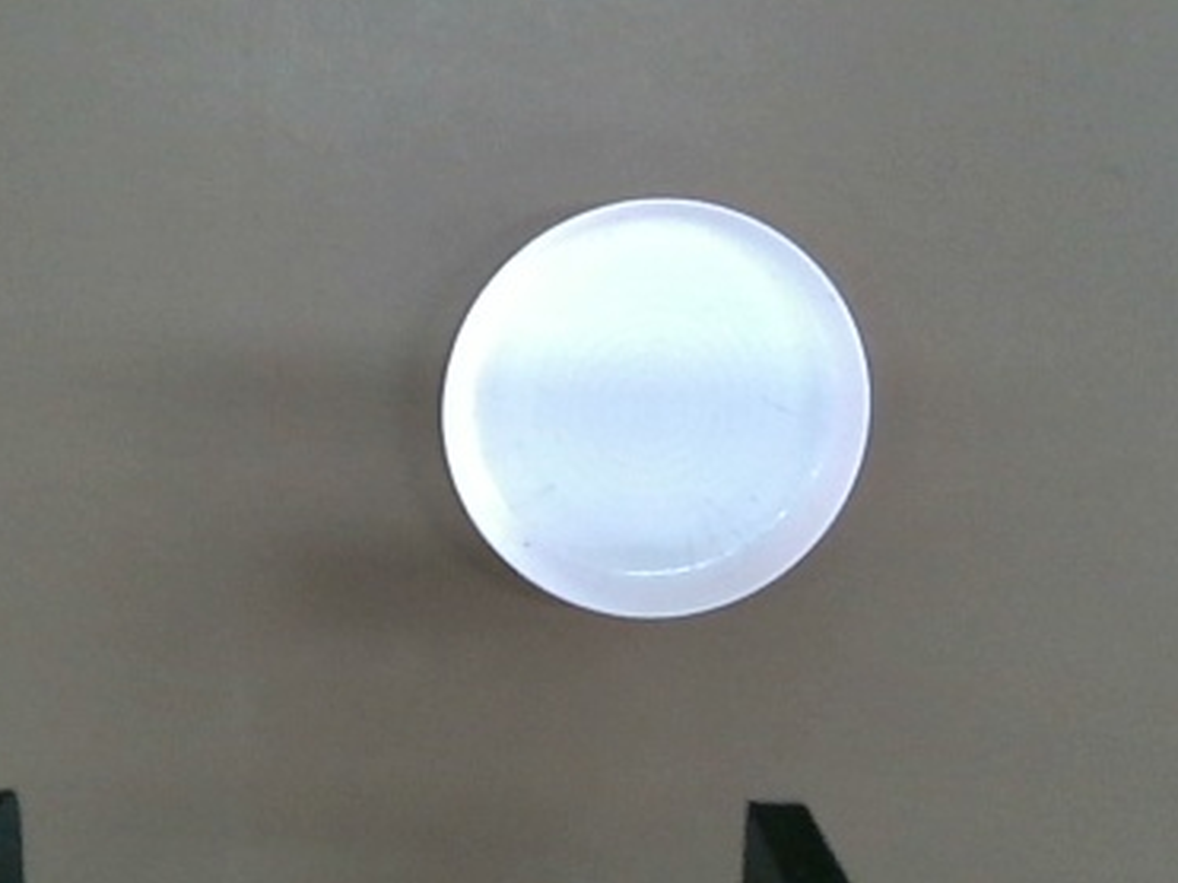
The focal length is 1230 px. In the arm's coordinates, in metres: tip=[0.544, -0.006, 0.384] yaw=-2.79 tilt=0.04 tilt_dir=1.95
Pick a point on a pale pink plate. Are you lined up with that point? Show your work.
Pale pink plate: pixel (658, 408)
Going straight down, the gripper lands at: (440, 393)
Offset right in the image ≈ 0.096 m
Offset up in the image ≈ -0.009 m
Image right, in the arm's axes = (cos(yaw), sin(yaw)) = (cos(-2.79), sin(-2.79)) = (-0.939, -0.344)
Image up, in the arm's axes = (-sin(yaw), cos(yaw)) = (0.344, -0.939)
Move = offset right * image right + offset up * image up = 0.096 * (-0.939, -0.344) + (-0.009) * (0.344, -0.939) = (-0.093, -0.025) m
New position = tip + move = (0.544, -0.006) + (-0.093, -0.025) = (0.451, -0.031) m
Distance to move = sqrt((-0.093)^2 + (-0.025)^2) = 0.096 m
Lined up (within 0.02 m)? 0.096 >= 0.02, so no
